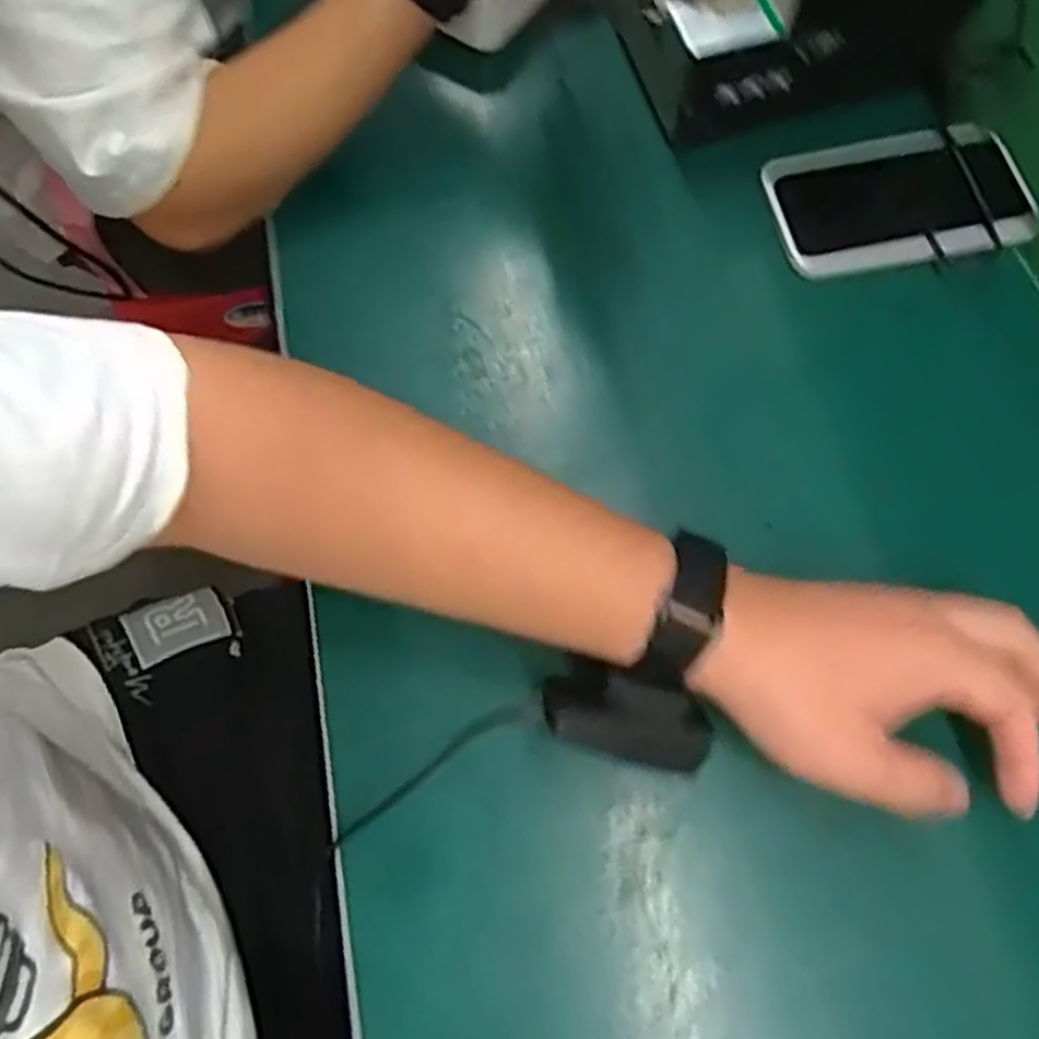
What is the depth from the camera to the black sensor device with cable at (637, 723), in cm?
37.4
